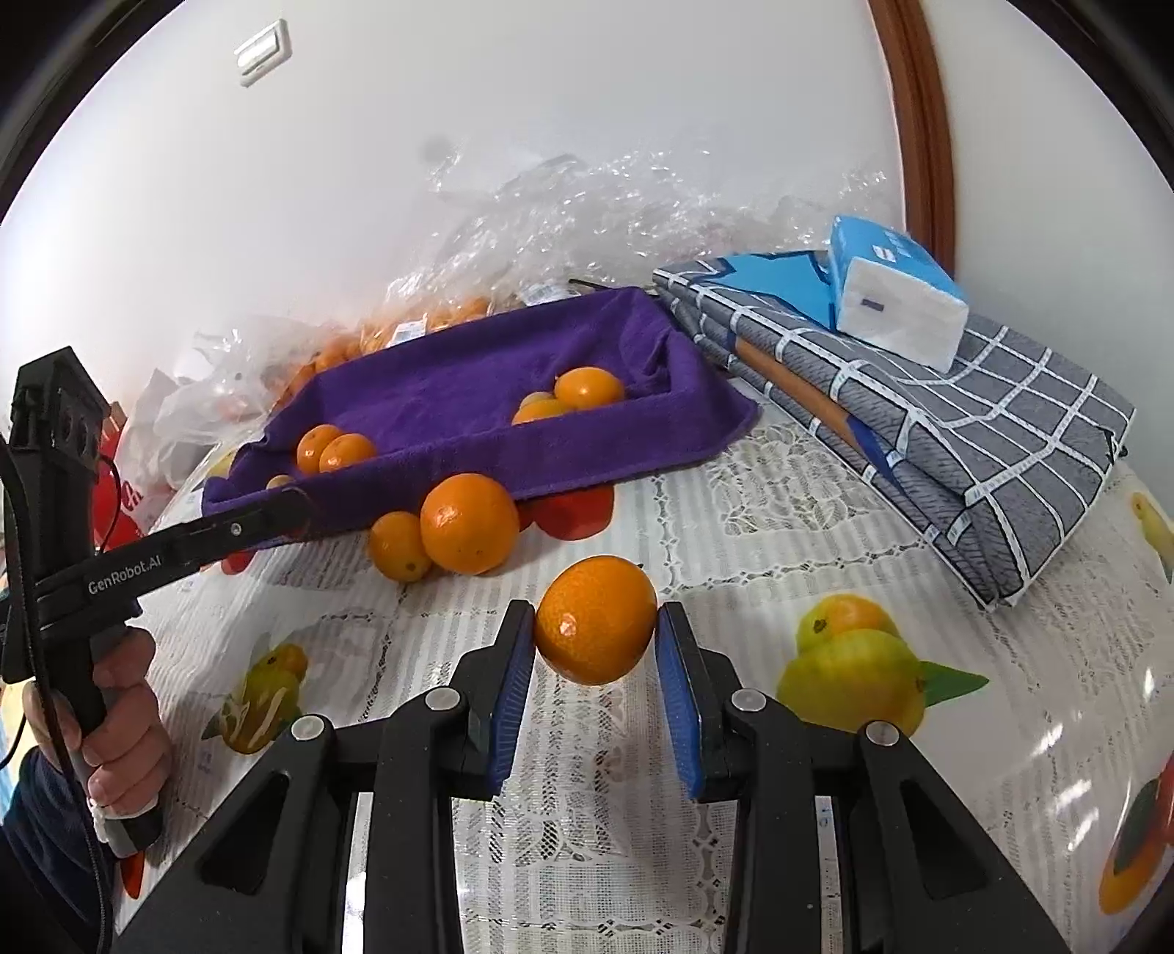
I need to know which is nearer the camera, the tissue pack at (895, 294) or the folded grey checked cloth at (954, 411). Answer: the folded grey checked cloth
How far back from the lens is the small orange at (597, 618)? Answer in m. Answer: 0.106 metres
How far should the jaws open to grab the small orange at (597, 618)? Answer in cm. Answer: 3.0 centimetres
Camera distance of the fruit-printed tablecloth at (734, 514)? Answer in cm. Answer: 19.1 centimetres
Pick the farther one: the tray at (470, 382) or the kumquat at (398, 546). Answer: the tray
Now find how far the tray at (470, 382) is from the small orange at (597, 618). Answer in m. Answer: 0.287 metres
